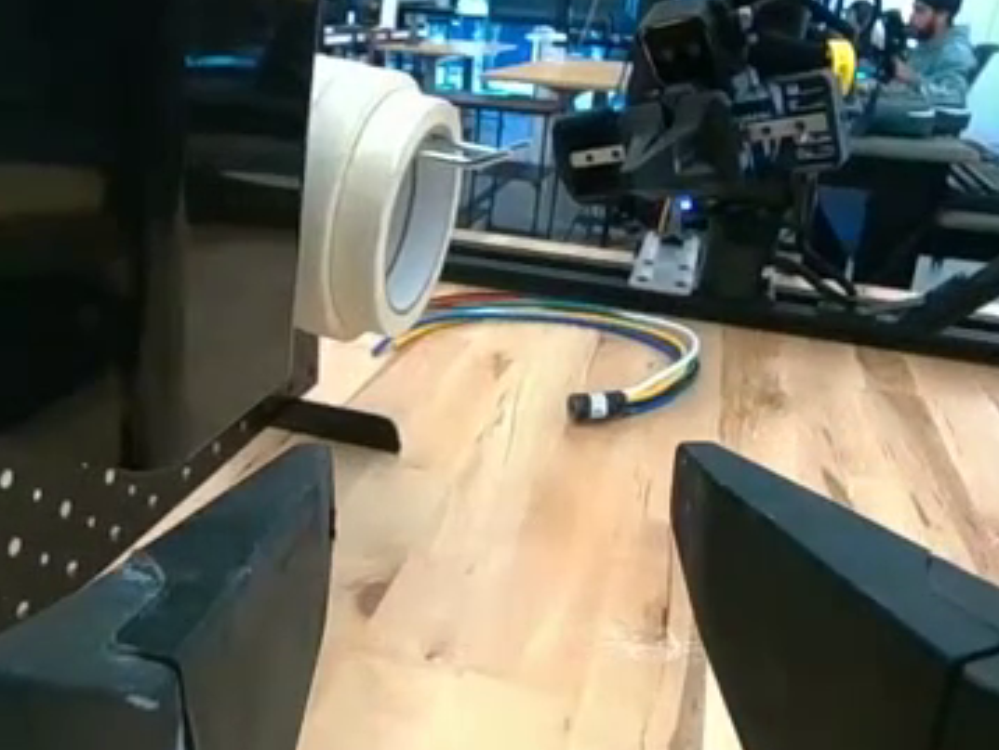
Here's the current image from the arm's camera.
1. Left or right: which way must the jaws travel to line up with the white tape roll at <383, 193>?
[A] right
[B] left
B
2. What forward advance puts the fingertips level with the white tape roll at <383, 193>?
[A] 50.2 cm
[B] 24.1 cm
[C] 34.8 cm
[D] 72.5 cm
B
